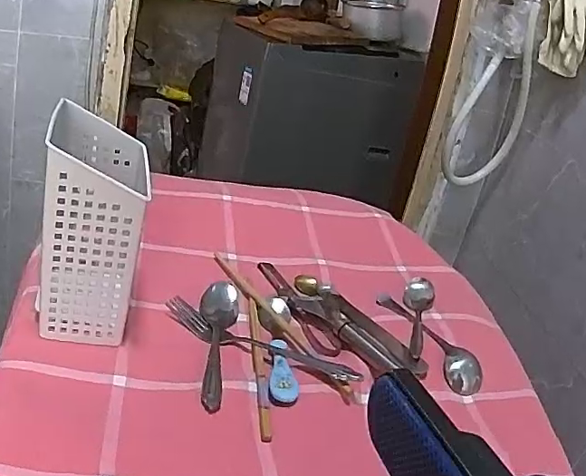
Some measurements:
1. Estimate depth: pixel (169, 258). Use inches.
22.4in
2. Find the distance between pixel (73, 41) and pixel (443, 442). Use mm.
990mm
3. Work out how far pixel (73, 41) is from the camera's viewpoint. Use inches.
35.5in
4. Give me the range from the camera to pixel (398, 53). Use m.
1.507m
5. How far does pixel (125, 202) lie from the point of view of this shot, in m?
0.369m
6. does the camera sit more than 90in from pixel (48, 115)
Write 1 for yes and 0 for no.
0
